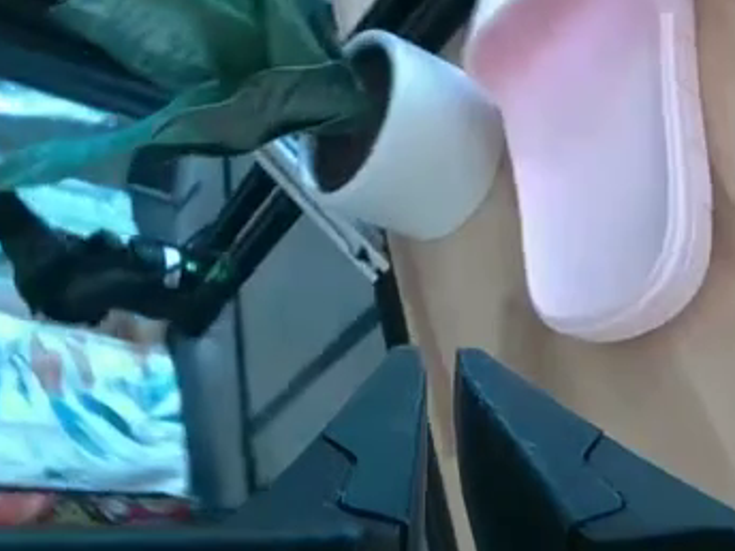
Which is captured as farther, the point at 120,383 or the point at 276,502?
the point at 120,383

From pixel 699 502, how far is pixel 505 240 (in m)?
0.295

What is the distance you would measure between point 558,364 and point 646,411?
48 mm

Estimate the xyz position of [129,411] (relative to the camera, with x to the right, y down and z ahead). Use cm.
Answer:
(-81.5, 46.5, 241.5)

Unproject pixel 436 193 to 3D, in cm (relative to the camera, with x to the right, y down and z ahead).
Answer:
(3.6, -4.3, 35.9)

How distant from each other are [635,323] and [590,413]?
4.6 centimetres

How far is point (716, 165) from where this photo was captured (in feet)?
0.869

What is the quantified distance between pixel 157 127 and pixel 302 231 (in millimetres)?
232

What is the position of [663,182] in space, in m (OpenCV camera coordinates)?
(0.113, -0.035, 0.261)

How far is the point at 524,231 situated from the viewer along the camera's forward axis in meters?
0.305

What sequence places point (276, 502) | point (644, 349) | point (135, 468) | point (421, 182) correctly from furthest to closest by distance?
point (135, 468), point (421, 182), point (644, 349), point (276, 502)

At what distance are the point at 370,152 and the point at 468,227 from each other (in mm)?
73

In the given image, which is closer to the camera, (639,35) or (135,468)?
(639,35)

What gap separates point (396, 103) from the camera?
1.090 ft

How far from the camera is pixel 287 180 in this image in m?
0.435

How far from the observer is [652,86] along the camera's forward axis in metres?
0.274

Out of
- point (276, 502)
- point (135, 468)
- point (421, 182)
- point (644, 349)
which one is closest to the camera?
point (276, 502)

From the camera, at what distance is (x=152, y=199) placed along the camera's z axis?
3473mm

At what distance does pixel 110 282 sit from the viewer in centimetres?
59.6

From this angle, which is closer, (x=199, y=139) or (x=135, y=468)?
(x=199, y=139)

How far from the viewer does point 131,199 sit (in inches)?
134.46

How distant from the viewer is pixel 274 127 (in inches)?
12.65

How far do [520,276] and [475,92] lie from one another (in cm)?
10.0
